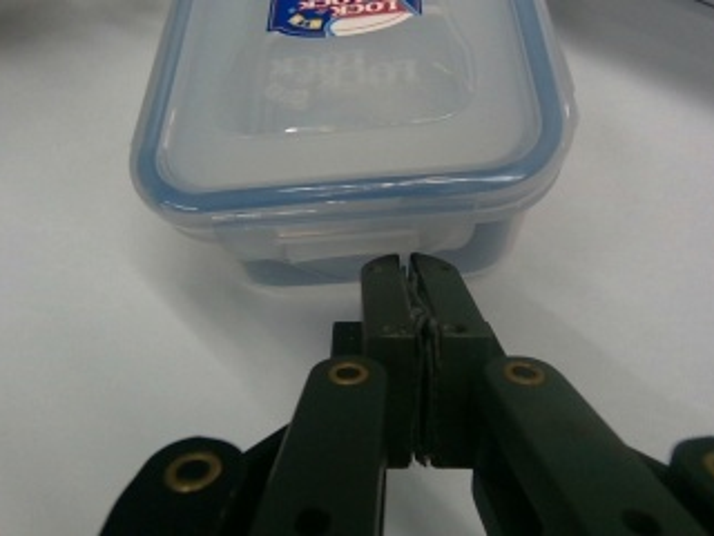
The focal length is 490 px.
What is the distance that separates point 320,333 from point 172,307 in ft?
0.154

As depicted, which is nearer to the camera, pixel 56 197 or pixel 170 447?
pixel 170 447

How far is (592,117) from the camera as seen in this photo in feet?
0.511

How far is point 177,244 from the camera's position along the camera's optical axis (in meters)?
0.157

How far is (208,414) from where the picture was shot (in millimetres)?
131

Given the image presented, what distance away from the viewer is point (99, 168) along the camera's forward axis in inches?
6.93

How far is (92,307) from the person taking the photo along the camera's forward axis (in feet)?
0.494

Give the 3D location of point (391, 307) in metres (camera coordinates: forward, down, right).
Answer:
(0.085, 0.007, 0.006)

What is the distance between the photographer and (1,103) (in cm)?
19.9

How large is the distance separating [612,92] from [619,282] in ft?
0.229

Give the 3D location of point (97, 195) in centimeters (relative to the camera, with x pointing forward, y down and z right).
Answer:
(17.0, -2.5, -9.1)

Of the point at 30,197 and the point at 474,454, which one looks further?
the point at 30,197

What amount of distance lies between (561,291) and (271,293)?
82mm

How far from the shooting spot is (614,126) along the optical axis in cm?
15.3

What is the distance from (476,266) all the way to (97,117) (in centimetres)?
15.5

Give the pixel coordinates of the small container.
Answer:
(349, 123)

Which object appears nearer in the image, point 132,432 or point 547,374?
point 547,374

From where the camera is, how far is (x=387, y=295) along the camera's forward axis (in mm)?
90
